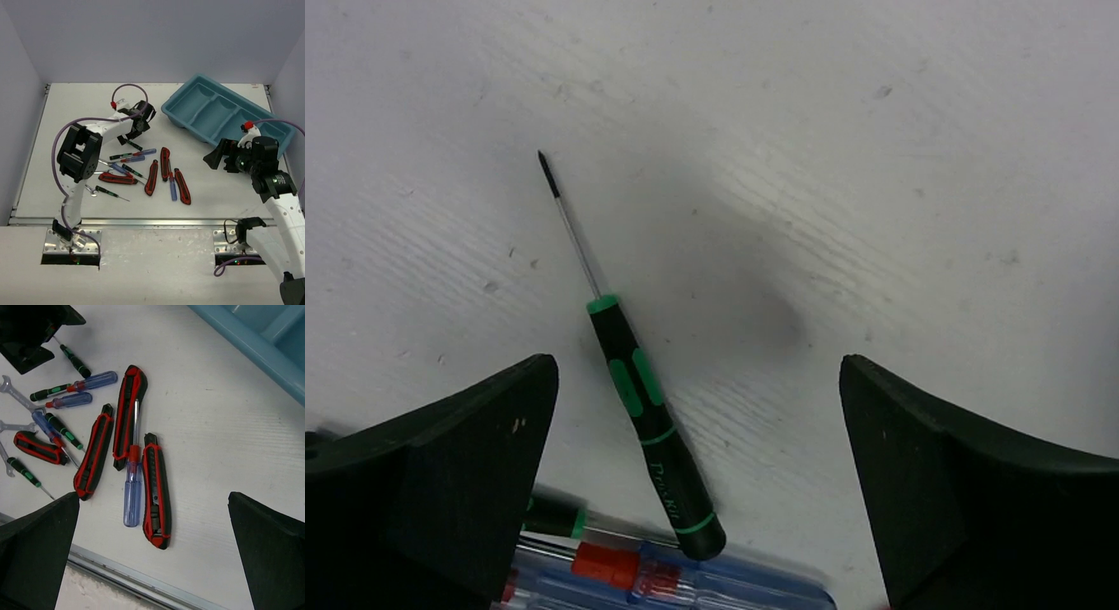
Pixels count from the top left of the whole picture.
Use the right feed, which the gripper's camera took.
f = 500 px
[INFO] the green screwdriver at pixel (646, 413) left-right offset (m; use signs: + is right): -0.017
